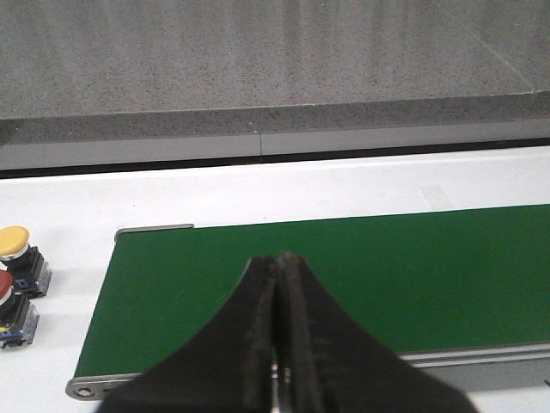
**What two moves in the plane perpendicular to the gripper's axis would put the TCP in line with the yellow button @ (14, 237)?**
Go 9.9 in to the left and 4.7 in down.

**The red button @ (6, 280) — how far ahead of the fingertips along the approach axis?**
Still 9.2 in.

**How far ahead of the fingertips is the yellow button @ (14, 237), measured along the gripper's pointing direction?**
Close to 11.1 in.

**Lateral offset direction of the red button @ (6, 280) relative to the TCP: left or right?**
Should be left.

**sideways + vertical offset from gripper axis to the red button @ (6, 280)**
The in-plane displacement from the gripper axis to the red button @ (6, 280) amounts to 9.3 in to the left and 5.4 in down.

